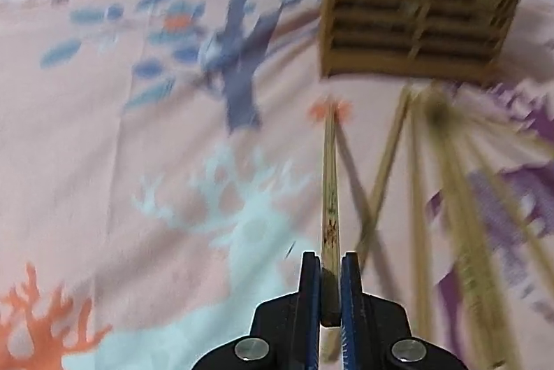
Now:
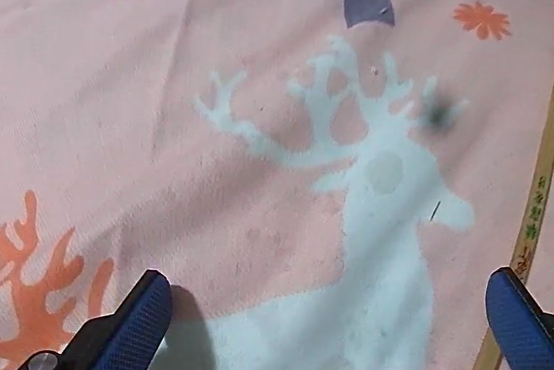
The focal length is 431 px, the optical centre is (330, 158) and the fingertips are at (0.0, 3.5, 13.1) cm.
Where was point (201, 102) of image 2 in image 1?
[135, 198]
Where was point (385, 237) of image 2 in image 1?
[256, 269]
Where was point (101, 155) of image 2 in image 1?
[74, 236]
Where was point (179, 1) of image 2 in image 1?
[113, 127]
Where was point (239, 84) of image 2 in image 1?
[159, 184]
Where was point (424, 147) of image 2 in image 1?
[282, 210]
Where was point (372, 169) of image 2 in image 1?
[247, 228]
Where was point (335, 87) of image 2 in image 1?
[220, 179]
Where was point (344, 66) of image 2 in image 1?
[225, 164]
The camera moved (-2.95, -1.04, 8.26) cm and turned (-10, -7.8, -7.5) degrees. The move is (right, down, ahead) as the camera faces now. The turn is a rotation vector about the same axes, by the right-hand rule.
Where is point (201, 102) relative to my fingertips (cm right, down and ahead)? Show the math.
In image 1: (135, 198)
Lens distortion: too large to triangulate
Depth by eye ≈ 15.6 cm
Right of the camera ≈ -4.9 cm
Down from the camera ≈ -2.1 cm
Offset = (right, down, depth) - fingertips = (-4.9, -2.1, 15.6) - (0.0, 3.5, 13.1) = (-4.9, -5.6, 2.5) cm
Between the fingers? no
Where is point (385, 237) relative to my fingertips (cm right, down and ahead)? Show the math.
In image 1: (256, 269)
Lens distortion: small
With the camera's turn undone = (256, 269) rotated by (10, 7.8, 7.5) degrees = (308, 184)
Shift in x = 308 - 385 = -77 px
Pixels from centre = 308 - 330 = -22 px
Depth = (focal length · move right - pixels from centre · move ahead) / shift = (431 · (-2.95) - (-22) · 8.26) / (-77) = (-1271.45 - (-181.72)) / (-77) = -1089.73 / (-77) = 14.2 cm
Right of the camera = (x - centre x) · depth / focal length = (385 - 330) · 14.2 / 431 = 1.8 cm
Down from the camera = (y - centre y) · depth / focal length = (237 - 158) · 14.2 / 431 = 2.6 cm
Offset = (right, down, depth) - fingertips = (1.8, 2.6, 14.2) - (0.0, 3.5, 13.1) = (1.8, -0.9, 1.1) cm
Between the fingers? maybe
